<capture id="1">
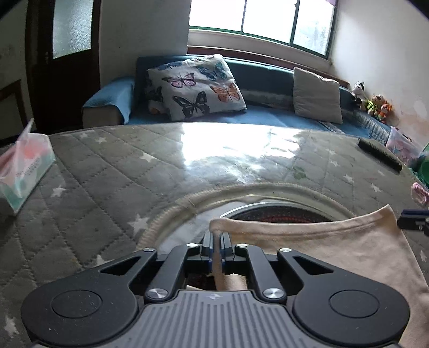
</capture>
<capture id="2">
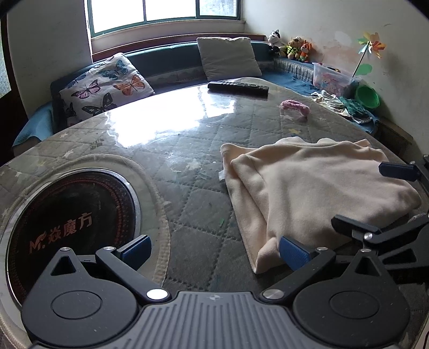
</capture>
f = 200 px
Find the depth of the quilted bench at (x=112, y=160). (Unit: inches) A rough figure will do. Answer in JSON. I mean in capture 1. {"result_in": 10}
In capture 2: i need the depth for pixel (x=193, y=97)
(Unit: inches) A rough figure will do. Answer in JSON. {"result_in": 18}
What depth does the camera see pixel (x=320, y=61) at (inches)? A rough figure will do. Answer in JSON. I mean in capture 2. {"result_in": 61}
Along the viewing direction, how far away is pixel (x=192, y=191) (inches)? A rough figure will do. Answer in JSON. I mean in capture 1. {"result_in": 9}
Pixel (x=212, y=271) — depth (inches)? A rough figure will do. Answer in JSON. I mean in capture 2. {"result_in": 6}
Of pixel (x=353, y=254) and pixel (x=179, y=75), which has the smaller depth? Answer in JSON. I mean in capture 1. {"result": "pixel (x=353, y=254)"}
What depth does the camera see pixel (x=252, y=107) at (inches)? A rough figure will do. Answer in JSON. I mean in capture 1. {"result_in": 61}
